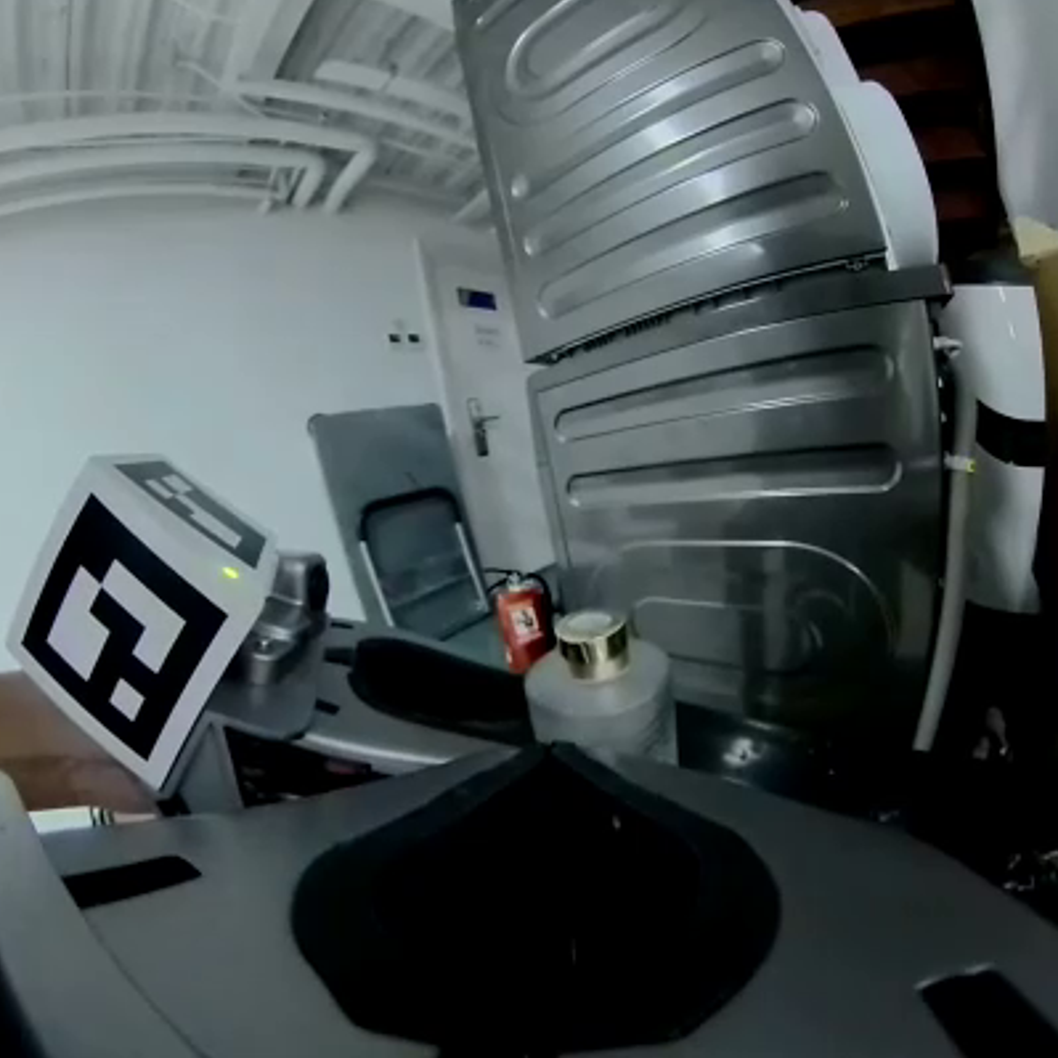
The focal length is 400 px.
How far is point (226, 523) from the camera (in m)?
0.114
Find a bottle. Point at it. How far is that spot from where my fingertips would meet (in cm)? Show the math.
Where the fingertips would meet: pixel (521, 740), depth ≈ 10.7 cm
Bottle: pixel (597, 696), depth ≈ 15.0 cm
Ahead = object depth - fingertip depth = 15.0 - 10.7 = 4.3 cm
Right of the fingertips ≈ 2.7 cm
Down from the fingertips ≈ 0.3 cm
Total distance = √(ahead² + right² + down²) = √(4.3² + 2.7² + 0.3²) = 5.1 cm
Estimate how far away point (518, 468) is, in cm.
241.1
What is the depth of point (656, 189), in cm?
34.5
